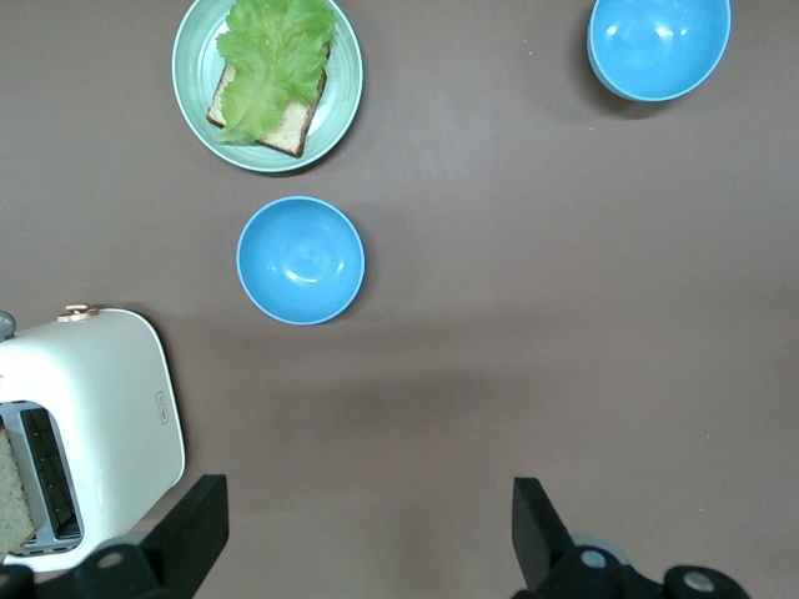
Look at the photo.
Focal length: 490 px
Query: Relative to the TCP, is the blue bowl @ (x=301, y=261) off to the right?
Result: no
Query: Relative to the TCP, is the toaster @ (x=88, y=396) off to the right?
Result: no
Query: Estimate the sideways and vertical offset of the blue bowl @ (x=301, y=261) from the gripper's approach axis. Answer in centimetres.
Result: left: 10.6 cm; up: 7.7 cm
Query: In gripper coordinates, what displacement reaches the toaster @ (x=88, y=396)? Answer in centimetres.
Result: left: 27.6 cm; down: 4.4 cm; forward: 26.7 cm
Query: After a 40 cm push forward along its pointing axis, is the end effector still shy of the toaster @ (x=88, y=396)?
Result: no
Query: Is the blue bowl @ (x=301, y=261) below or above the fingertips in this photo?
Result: above
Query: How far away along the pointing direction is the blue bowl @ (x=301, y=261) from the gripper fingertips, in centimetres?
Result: 39.4 cm
